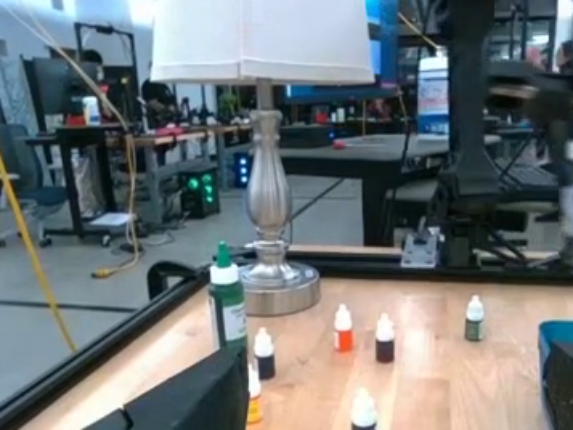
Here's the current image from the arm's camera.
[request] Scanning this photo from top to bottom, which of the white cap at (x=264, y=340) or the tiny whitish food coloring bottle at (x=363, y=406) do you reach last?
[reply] the tiny whitish food coloring bottle
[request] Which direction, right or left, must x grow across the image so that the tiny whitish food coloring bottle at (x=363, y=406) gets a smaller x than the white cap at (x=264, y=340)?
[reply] left
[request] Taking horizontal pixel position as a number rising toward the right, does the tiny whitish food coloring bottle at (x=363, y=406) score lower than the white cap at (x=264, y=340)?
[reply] no
